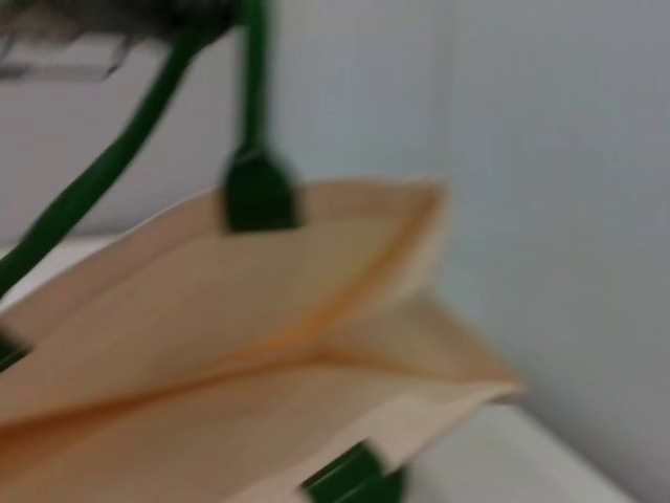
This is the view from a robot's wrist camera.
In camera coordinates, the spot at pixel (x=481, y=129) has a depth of 60.3 centimeters.
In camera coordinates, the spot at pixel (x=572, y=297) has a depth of 54.6 centimeters.
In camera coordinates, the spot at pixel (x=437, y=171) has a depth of 66.0 centimeters.
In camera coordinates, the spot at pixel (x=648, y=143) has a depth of 46.8 centimeters.
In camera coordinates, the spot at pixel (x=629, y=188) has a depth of 48.7 centimeters.
